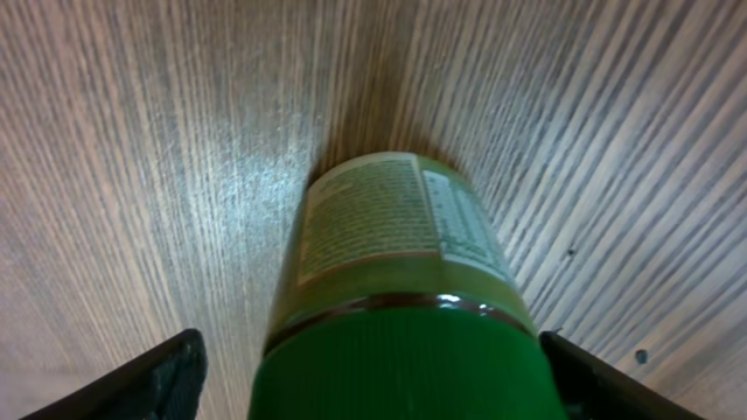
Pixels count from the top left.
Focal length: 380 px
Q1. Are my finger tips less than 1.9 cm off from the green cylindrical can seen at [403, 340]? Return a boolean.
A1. False

